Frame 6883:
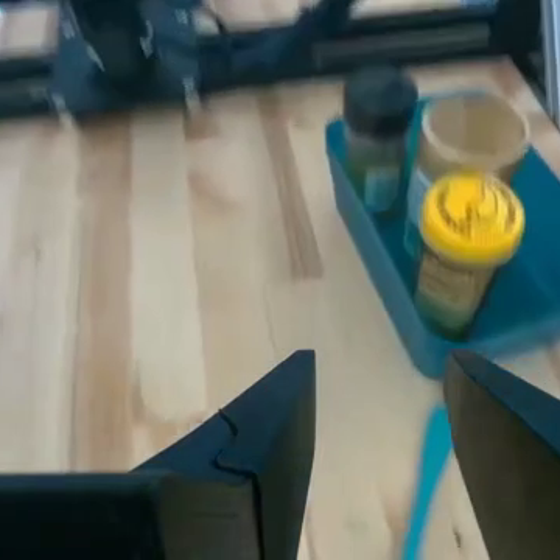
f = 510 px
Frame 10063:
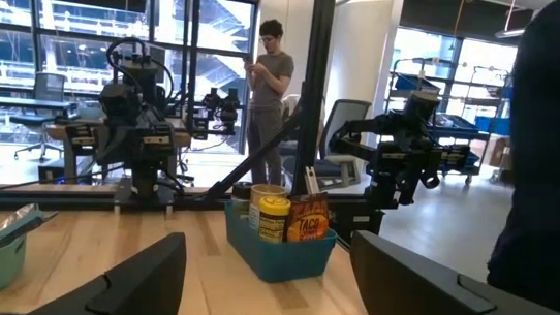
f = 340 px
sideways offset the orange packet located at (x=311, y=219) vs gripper 8.7cm to the right, approximately.
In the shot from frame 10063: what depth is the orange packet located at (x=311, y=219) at 49.0cm, roughly.
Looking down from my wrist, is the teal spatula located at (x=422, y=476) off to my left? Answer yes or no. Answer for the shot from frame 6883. No
